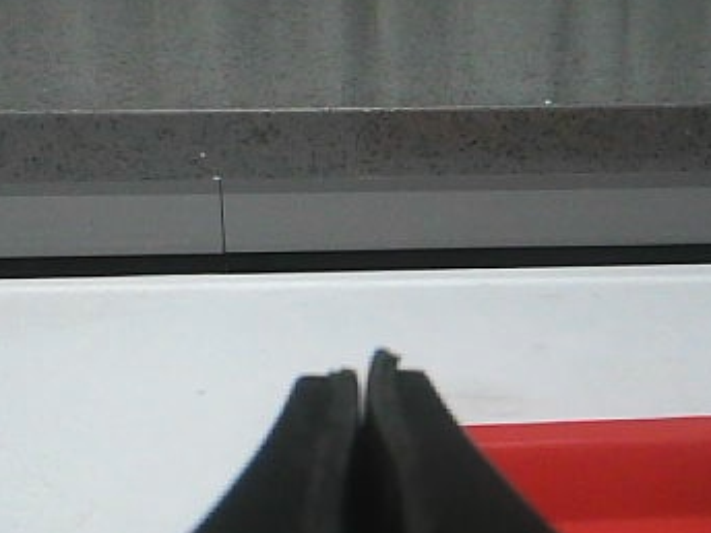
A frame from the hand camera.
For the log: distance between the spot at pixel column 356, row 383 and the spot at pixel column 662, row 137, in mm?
460 mm
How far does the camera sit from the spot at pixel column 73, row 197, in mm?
556 mm
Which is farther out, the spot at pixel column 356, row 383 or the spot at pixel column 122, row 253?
the spot at pixel column 122, row 253
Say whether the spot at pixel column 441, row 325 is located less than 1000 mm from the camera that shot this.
yes
